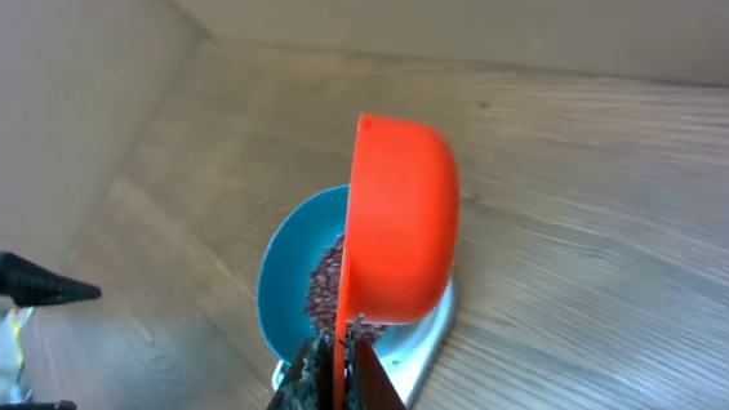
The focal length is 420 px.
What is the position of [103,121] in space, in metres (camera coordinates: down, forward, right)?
(-0.183, 0.893, -0.574)

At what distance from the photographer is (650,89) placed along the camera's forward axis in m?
0.384

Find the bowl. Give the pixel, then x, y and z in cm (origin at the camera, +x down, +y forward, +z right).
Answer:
(287, 280), at (7.7, 42.3, -7.9)

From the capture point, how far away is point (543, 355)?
1.124ft

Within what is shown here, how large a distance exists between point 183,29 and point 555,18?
0.844 m

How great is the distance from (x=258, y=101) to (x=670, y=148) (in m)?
0.594

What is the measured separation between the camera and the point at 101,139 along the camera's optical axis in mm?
902

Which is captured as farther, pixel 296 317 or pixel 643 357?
pixel 296 317

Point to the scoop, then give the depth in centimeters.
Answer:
(404, 222), 10.0 centimeters

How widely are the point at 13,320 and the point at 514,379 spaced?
110.8 centimetres

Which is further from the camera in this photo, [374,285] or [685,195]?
[685,195]

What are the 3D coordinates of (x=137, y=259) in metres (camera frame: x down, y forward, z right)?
(0.099, 0.735, -0.410)

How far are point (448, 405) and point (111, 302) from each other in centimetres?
63.8

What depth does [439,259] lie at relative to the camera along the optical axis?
0.103 meters

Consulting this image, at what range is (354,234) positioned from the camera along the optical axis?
0.322 feet

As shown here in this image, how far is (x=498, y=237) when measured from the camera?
0.402 metres

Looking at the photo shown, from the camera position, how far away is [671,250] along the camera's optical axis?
327mm

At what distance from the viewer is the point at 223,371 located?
0.518 m
